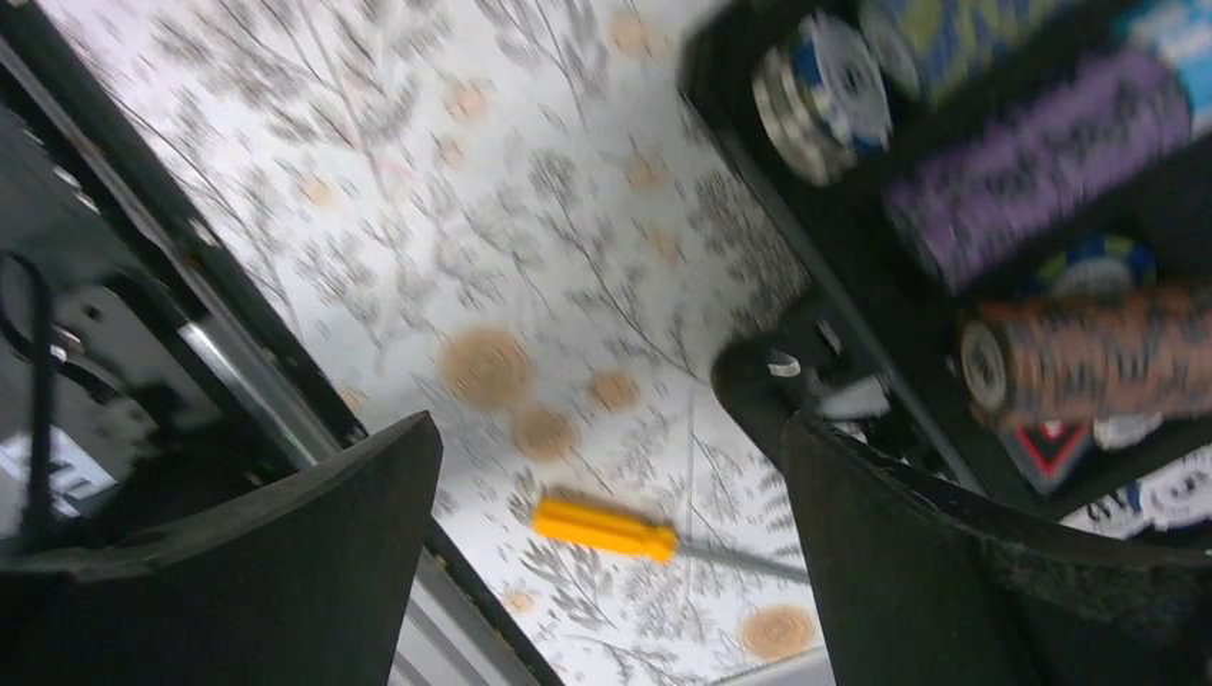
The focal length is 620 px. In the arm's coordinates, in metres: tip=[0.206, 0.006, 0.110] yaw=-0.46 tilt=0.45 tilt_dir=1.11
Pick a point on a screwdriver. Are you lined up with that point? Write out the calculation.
Screwdriver: pixel (573, 522)
Where the gripper would land: (611, 283)
Error right in the image ≈ -0.018 m
Error up in the image ≈ -0.113 m
Image right, in the arm's axes = (cos(yaw), sin(yaw)) = (cos(-0.46), sin(-0.46)) = (0.896, -0.444)
Image up, in the arm's axes = (-sin(yaw), cos(yaw)) = (0.444, 0.896)
Move = error right × image right + error up × image up = -0.018 × (0.896, -0.444) + (-0.113) × (0.444, 0.896) = (-0.066, -0.093) m
Target = tip + move = (0.206, 0.006) + (-0.066, -0.093) = (0.140, -0.087) m
Length of the move = √((-0.066)² + (-0.093)²) = 0.114 m
Lined up (within 0.02 m)? 0.114 ≥ 0.02, so no
